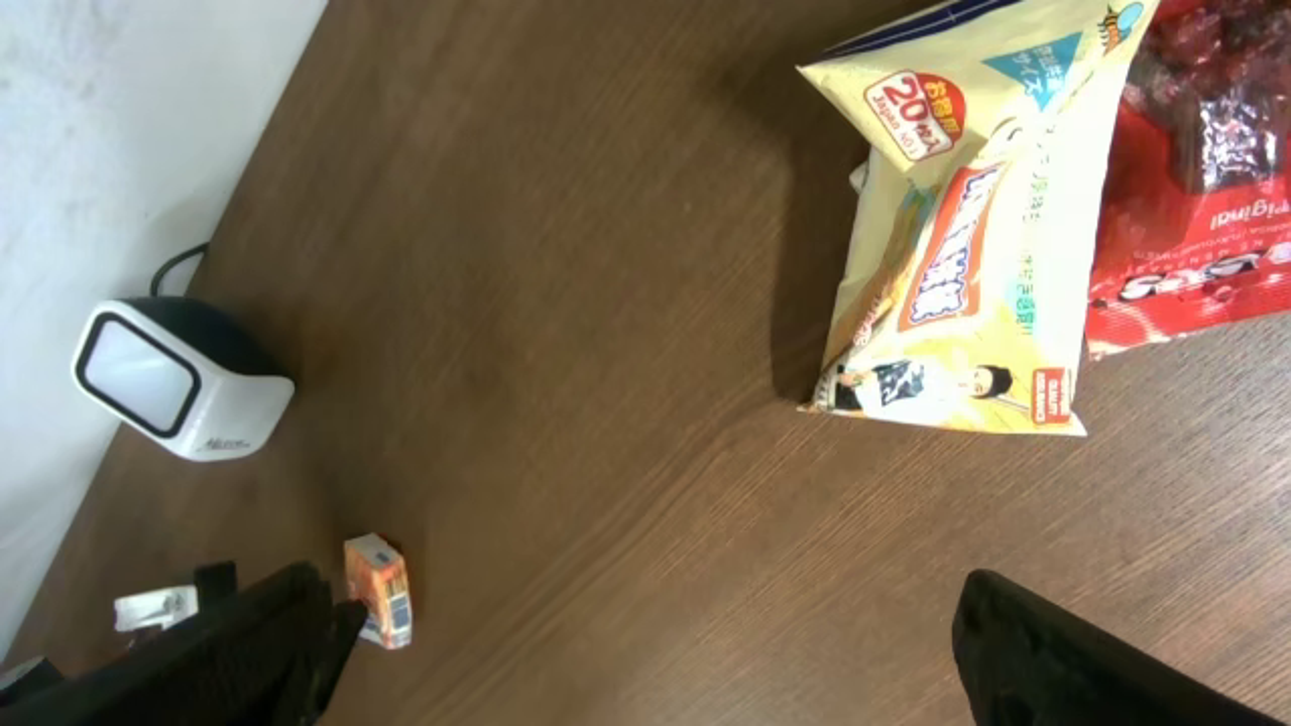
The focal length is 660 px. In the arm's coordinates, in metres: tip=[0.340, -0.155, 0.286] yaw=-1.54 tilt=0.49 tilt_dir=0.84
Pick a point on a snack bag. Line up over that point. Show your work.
Snack bag: at (1195, 232)
Going straight down, the gripper lands at: (823, 384)
Error right in the picture ≈ 0.148 m
Error up in the picture ≈ 0.071 m
Picture right, in the arm's axes = (cos(yaw), sin(yaw)) = (cos(-1.54), sin(-1.54)) = (0.031, -1.000)
Picture up, in the arm's axes = (-sin(yaw), cos(yaw)) = (1.000, 0.031)
Move = error right * picture right + error up * picture up = 0.148 * (0.031, -1.000) + 0.071 * (1.000, 0.031) = (0.076, -0.146) m
Target = tip + move = (0.340, -0.155) + (0.076, -0.146) = (0.416, -0.301) m
Length of the move = sqrt(0.076^2 + (-0.146)^2) = 0.165 m
Lined up to begin with (within 0.02 m)? 0.165 >= 0.02, so no
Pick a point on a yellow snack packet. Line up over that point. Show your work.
Yellow snack packet: at (975, 89)
Going straight down, the gripper lands at: (823, 384)
Error right in the picture ≈ 0.057 m
Error up in the picture ≈ 0.121 m
Picture right, in the arm's axes = (cos(yaw), sin(yaw)) = (cos(-1.54), sin(-1.54)) = (0.031, -1.000)
Picture up, in the arm's axes = (-sin(yaw), cos(yaw)) = (1.000, 0.031)
Move = error right * picture right + error up * picture up = 0.057 * (0.031, -1.000) + 0.121 * (1.000, 0.031) = (0.123, -0.053) m
Target = tip + move = (0.340, -0.155) + (0.123, -0.053) = (0.463, -0.208) m
Length of the move = sqrt(0.123^2 + (-0.053)^2) = 0.134 m
Lined up to begin with (within 0.02 m)? 0.134 >= 0.02, so no
